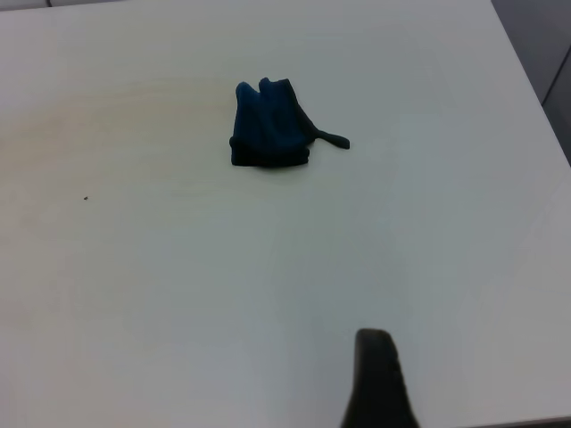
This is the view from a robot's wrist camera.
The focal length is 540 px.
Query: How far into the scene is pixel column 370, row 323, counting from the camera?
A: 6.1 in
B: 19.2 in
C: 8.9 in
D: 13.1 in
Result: B
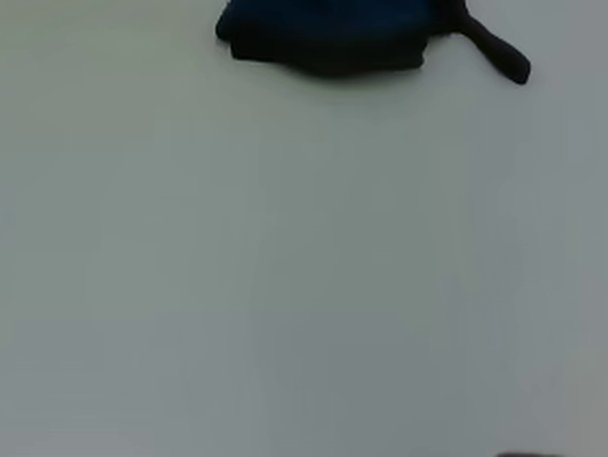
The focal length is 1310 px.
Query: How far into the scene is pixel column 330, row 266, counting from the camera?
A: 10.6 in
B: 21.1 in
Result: B
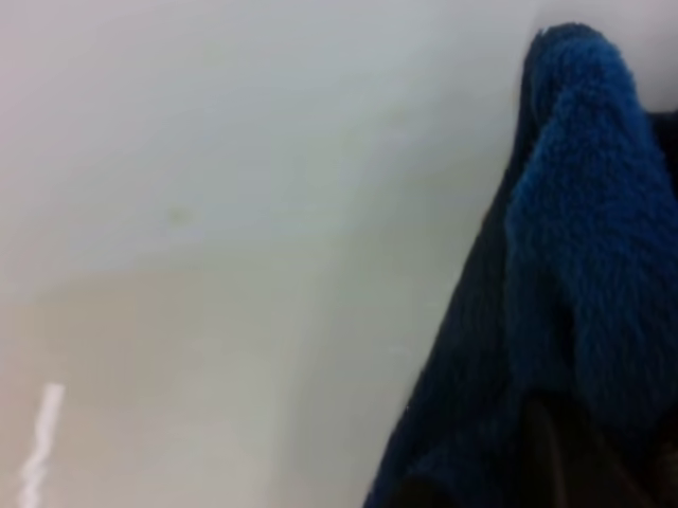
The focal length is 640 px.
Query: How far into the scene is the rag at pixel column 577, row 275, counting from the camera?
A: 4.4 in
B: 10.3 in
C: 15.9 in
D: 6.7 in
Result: A
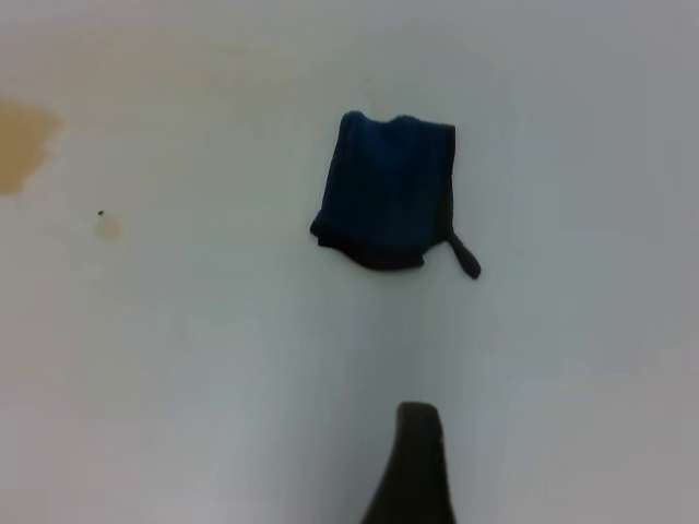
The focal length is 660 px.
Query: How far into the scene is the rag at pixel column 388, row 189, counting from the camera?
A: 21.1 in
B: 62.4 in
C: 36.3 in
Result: A
